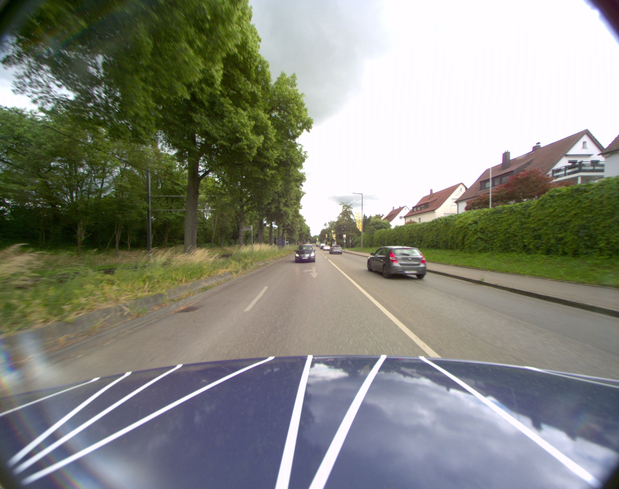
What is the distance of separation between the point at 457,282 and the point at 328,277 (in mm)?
5654

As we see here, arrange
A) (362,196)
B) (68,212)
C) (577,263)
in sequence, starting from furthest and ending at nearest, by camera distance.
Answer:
(362,196), (68,212), (577,263)

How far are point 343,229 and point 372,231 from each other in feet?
79.4

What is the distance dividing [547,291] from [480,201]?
14.5 metres

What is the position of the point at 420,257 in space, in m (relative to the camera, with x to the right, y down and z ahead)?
(4.21, 0.42, 8.37)

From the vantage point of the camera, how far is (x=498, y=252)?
1298 centimetres

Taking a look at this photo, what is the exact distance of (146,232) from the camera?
89.2ft

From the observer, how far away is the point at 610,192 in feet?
26.7

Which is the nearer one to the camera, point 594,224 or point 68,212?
point 594,224

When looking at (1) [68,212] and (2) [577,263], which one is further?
(1) [68,212]

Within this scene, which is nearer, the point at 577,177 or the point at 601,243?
the point at 601,243

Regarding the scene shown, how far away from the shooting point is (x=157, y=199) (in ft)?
89.9

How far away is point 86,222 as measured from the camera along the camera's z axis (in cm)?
1875

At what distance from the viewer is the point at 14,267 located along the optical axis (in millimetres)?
3807

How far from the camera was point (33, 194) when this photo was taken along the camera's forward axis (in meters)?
17.9

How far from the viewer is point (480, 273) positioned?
11.1 m

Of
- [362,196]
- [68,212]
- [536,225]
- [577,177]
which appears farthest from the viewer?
[362,196]

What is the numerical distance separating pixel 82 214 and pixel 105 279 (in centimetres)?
1771

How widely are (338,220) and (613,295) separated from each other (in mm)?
58429

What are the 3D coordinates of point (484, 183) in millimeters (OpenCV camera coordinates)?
(23501, -8556, 29377)

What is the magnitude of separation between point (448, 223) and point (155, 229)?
113 ft

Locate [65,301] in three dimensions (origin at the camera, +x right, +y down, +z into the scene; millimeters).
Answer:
(-5363, 1201, 4744)

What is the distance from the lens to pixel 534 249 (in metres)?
11.0
